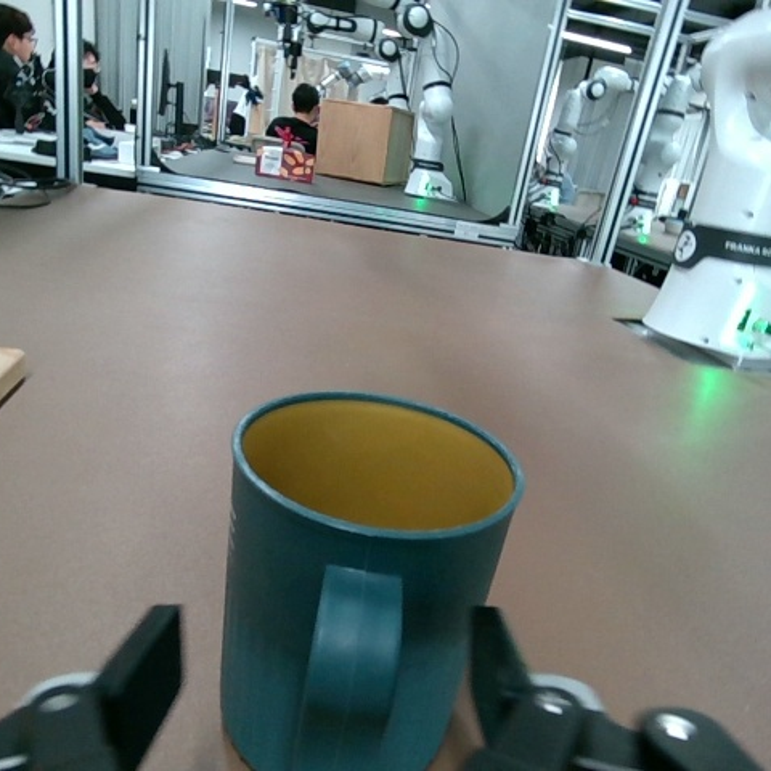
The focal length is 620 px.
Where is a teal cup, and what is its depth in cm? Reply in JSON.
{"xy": [373, 501], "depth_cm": 20.7}
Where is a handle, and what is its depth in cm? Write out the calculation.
Position in the image: (355, 638)
Endpoints: (307, 666), (396, 681)
Size in pixels = √((396 − 307)² + (681 − 666)²) = 90 px
True size ≈ 1.8 cm
Distance = focal length × true size / size in pixels = 620 × 1.8 / 90 = 12.4 cm
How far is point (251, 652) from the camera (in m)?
0.16
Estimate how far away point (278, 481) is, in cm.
19.1
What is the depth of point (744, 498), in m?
0.40
